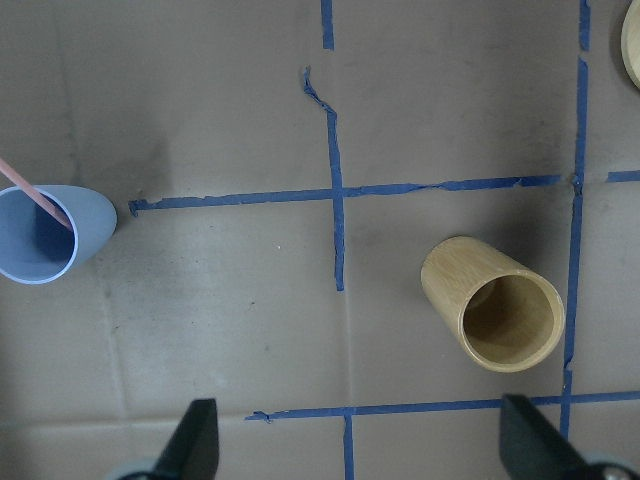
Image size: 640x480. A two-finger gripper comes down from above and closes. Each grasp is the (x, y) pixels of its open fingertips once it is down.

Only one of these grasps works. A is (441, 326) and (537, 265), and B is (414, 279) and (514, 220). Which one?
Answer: A

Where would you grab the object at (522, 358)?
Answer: [[455, 344], [539, 270]]

